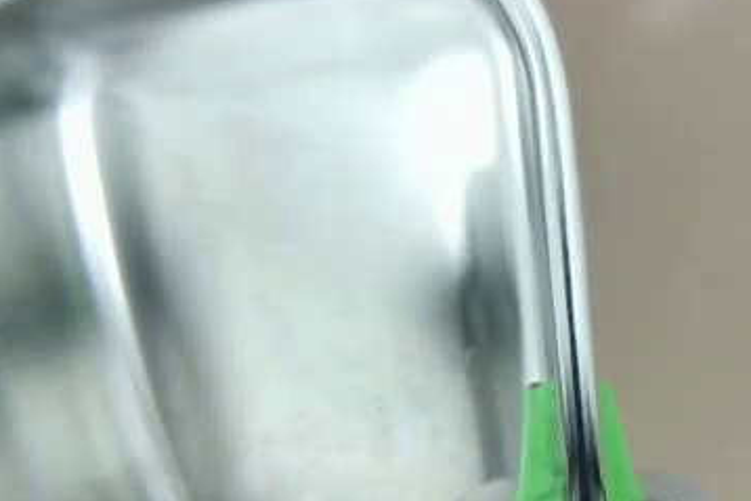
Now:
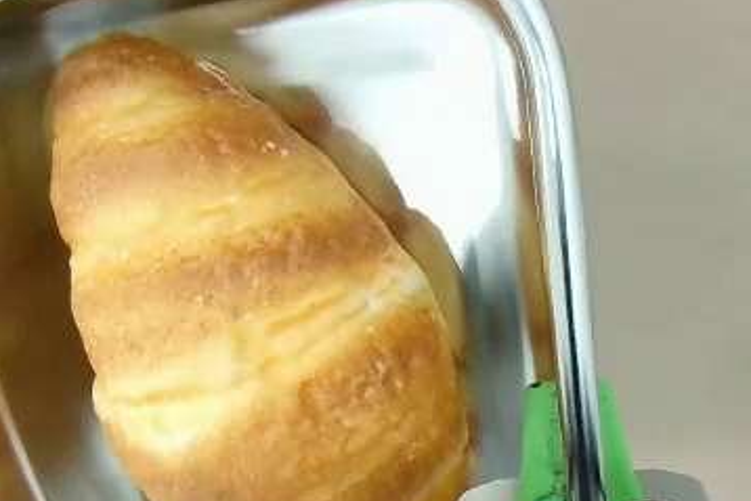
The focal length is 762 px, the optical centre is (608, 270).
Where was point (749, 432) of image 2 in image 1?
out of view
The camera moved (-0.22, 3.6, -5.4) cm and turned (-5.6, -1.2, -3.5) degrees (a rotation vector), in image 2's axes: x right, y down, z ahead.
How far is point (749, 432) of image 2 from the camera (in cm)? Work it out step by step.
Same point in image 1: out of view, so can't triangulate
Depth ≈ 33.6 cm
